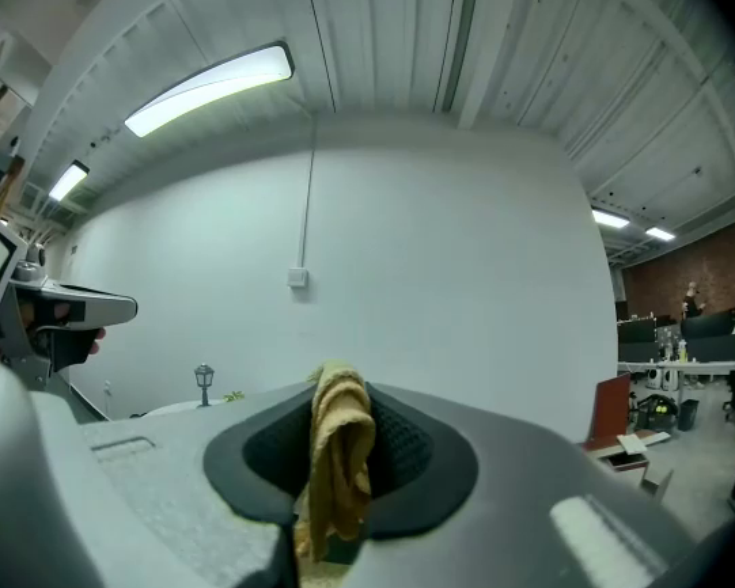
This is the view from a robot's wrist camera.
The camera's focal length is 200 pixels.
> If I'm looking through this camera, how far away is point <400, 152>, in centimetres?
Around 102.8 cm
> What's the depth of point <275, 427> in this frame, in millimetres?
Around 64 mm
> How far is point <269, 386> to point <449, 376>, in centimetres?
Around 79.9 cm
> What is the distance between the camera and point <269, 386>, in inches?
Around 33.1 in
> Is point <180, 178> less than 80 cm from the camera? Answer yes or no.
No
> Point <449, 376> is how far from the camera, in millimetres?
Around 842 mm
